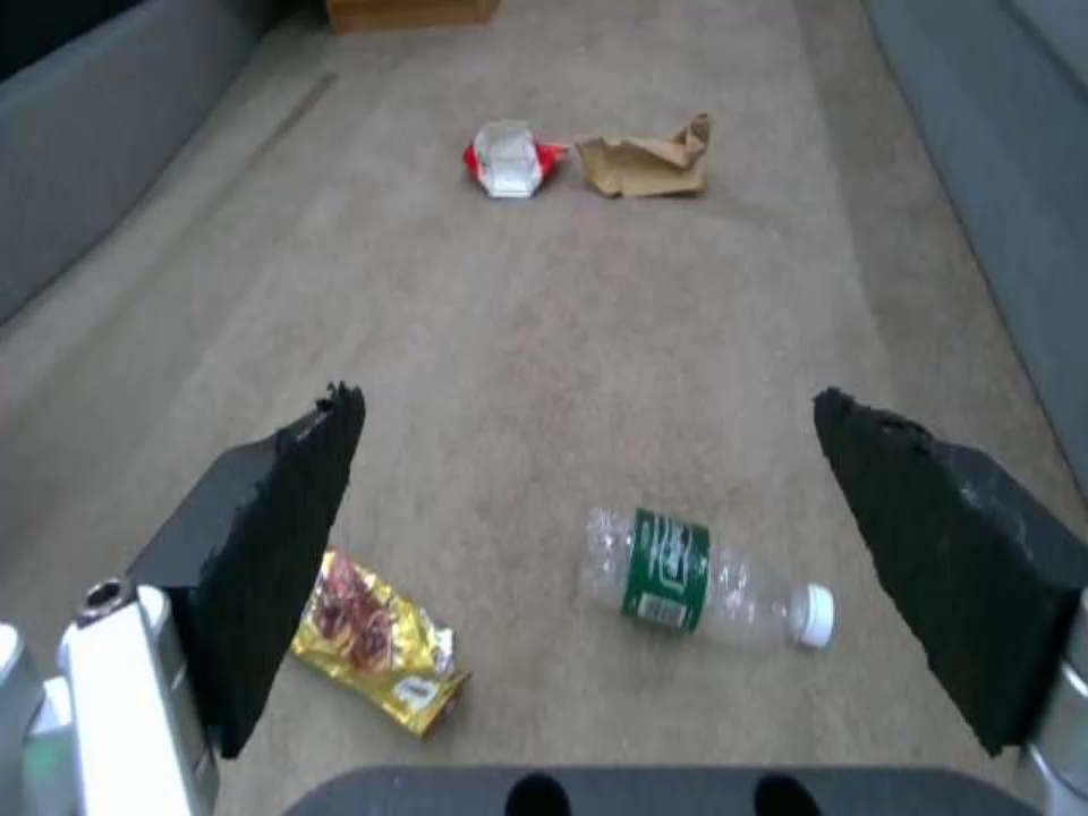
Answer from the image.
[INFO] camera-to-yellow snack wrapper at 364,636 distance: 17.1 in.
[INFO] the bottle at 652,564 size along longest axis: 7.0 in.
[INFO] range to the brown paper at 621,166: 30.4 in.
